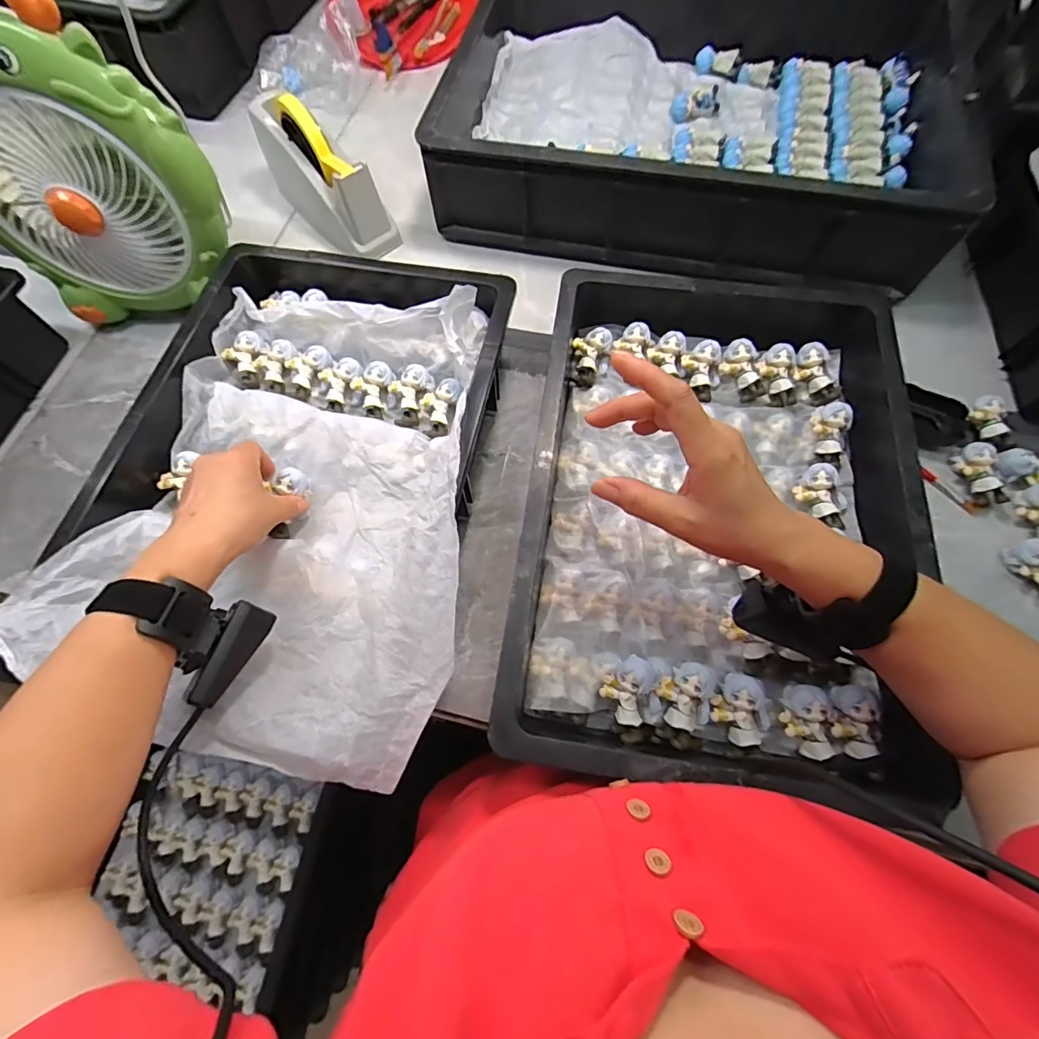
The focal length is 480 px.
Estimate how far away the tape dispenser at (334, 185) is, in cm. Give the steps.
Endpoints: (249, 104), (394, 249)
Physical span ≈ 25.8 cm
Apparent span = sqrt((394 - 249)^2 + (249 - 104)^2) = 205 px
Depth = focal length * physical span / apparent span = 480 * 25.8 / 205 = 60.4 cm
